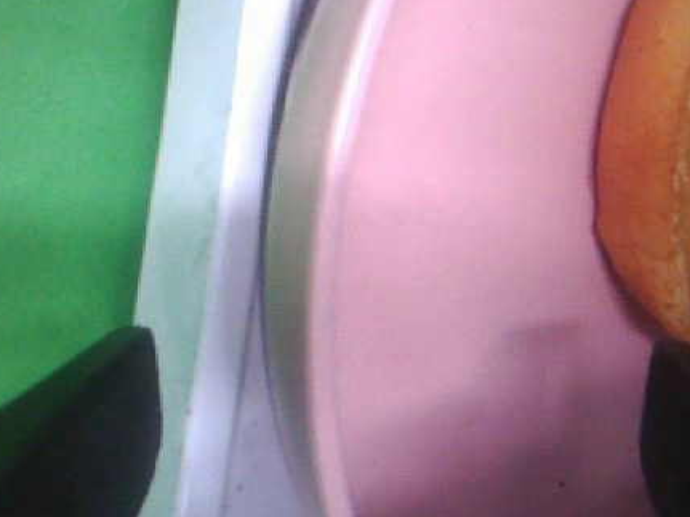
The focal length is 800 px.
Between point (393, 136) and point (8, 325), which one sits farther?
point (8, 325)

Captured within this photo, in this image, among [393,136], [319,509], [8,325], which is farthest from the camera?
[8,325]

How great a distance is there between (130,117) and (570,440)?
0.111 m

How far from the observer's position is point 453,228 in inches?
5.54

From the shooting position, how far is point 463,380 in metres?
0.147

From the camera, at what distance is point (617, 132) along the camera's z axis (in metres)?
0.150

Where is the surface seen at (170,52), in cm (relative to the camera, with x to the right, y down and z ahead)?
(-3.6, -4.3, 16.7)

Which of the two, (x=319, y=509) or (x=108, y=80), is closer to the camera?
(x=319, y=509)

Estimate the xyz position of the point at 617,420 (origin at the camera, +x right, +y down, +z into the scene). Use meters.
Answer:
(0.058, 0.034, 0.171)

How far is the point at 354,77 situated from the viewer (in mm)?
90

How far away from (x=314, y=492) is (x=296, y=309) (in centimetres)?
2.2

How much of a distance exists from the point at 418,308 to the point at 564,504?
2.23 inches

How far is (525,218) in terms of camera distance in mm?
151

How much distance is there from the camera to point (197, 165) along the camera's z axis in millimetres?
131

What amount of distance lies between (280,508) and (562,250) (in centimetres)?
7.1

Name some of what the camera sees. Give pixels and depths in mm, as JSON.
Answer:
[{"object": "pink plate", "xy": [460, 279], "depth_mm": 143}]

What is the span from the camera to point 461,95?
0.447ft

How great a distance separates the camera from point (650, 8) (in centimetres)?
14.5
